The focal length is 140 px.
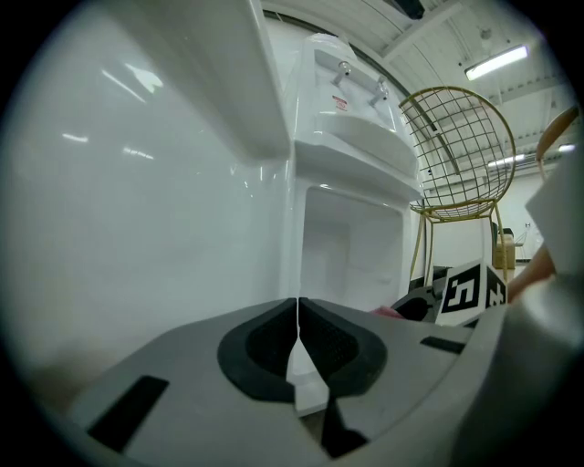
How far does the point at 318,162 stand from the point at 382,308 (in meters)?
0.249

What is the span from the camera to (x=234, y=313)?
0.078 m

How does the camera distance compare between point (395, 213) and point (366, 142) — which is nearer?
point (366, 142)

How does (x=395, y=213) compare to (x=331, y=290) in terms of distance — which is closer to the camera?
(x=395, y=213)

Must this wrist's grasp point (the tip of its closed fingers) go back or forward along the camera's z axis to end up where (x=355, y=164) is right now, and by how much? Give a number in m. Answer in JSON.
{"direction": "forward", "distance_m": 0.052}

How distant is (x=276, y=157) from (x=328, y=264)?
1.006 ft

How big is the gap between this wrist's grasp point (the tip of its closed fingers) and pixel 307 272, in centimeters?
23.8

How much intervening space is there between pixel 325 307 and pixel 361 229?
31.0cm

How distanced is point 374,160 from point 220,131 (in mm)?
185

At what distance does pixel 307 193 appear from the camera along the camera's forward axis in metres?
0.187

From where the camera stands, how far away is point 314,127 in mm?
139

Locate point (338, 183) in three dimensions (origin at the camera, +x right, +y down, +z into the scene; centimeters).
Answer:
(6.6, -7.1, 19.1)

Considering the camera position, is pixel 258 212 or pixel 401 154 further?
pixel 401 154

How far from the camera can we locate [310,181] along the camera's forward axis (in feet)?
0.579

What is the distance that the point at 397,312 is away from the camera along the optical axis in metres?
0.182

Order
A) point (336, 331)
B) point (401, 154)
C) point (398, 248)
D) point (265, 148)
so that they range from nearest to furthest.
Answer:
1. point (336, 331)
2. point (265, 148)
3. point (401, 154)
4. point (398, 248)

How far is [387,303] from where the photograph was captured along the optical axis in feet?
0.836

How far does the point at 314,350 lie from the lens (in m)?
0.082

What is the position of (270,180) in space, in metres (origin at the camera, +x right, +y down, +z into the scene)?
(-0.022, -0.048, 0.121)

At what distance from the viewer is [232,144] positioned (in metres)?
0.085

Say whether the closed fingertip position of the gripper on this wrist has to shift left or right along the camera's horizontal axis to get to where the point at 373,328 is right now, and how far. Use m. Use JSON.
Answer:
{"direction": "right", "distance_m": 0.033}

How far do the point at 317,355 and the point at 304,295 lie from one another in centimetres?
26.6

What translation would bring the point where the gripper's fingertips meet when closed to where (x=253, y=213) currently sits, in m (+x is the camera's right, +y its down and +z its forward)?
(-0.043, -0.069, 0.005)

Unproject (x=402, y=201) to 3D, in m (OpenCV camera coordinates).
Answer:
(0.229, -0.065, 0.243)

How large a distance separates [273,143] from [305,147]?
4.7cm

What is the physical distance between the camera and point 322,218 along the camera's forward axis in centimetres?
35.4

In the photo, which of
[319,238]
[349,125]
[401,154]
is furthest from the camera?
[319,238]
